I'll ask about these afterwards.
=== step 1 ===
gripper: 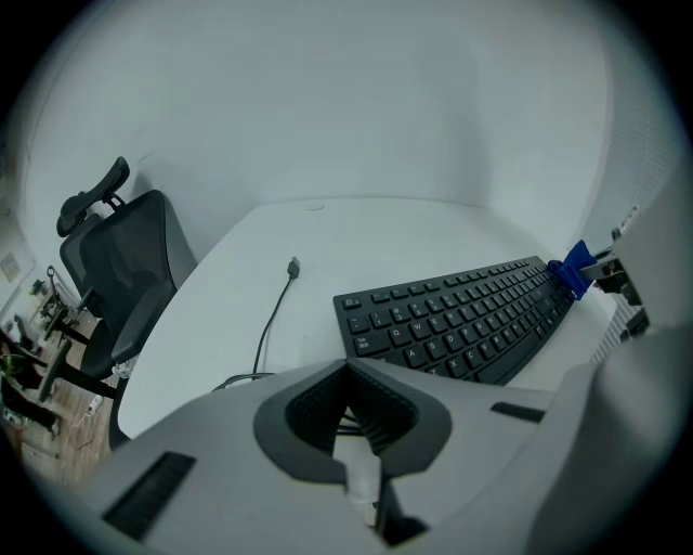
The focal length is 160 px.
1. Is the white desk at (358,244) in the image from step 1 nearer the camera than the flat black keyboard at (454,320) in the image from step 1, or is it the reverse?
Looks like the flat black keyboard.
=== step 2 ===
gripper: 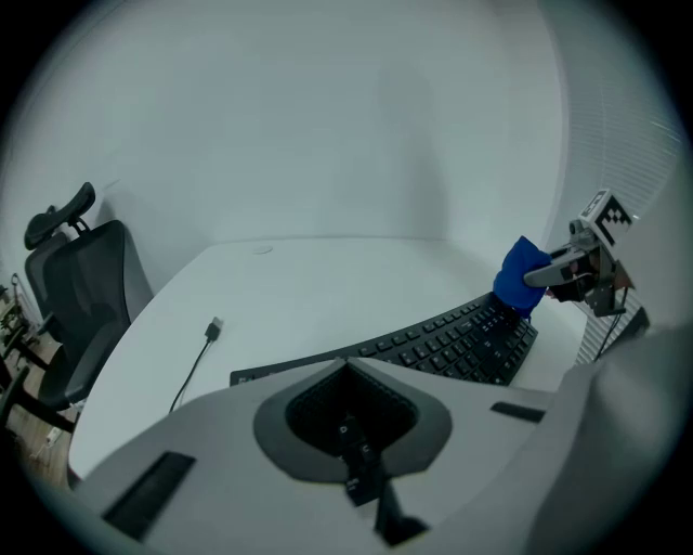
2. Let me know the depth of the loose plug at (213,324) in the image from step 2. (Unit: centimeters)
The loose plug at (213,324) in the image from step 2 sits about 17.8 cm away.
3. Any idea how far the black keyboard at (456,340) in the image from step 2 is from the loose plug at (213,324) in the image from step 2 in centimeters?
The distance is about 31.5 cm.
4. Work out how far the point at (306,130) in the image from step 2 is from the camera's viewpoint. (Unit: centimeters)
About 35.7 cm.
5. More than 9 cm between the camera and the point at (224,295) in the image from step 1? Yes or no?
yes
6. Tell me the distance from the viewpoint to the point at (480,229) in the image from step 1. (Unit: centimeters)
34.1 cm, roughly.
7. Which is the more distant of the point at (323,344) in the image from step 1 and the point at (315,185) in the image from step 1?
That would be the point at (315,185) in the image from step 1.
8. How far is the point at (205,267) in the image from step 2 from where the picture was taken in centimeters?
Close to 33.1 cm.
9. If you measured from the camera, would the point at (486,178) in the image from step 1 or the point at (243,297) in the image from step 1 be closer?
The point at (243,297) in the image from step 1 is in front.
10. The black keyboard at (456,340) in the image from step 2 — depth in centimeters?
Looks like 17.7 cm.
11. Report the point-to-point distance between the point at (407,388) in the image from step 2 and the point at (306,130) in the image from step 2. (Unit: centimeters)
That's roughly 56.2 cm.
